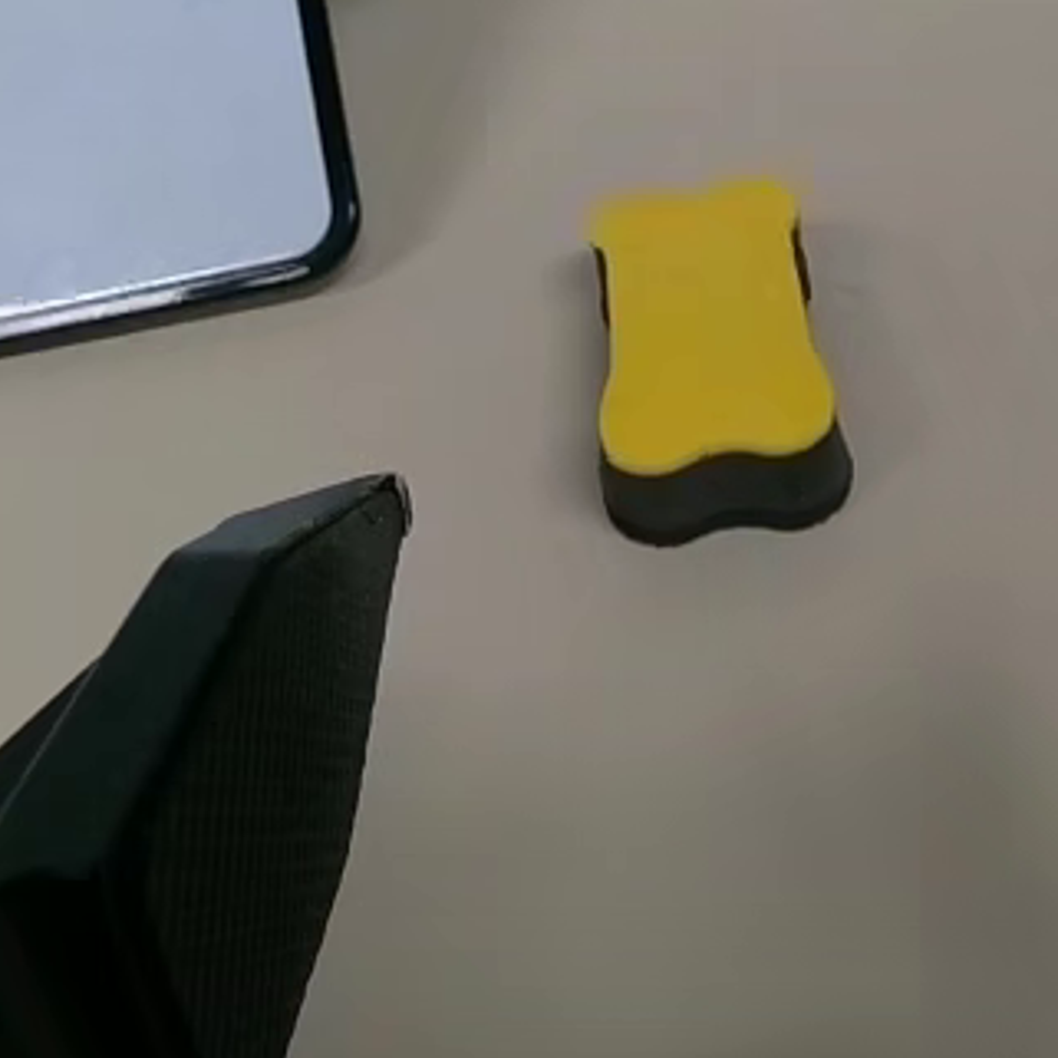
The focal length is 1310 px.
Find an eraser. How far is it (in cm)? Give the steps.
Pixel: (710, 357)
Edge pixels: (605, 376), (817, 348)
Span in the image = sqrt((817 - 605)^2 + (376 - 348)^2) = 214 px
True span ≈ 3.1 cm
Distance = focal length * true span / span in the image = 1310 * 3.1 / 214 = 19.0 cm
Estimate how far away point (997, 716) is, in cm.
15.9
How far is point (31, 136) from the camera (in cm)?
23.0
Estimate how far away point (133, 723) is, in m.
0.064
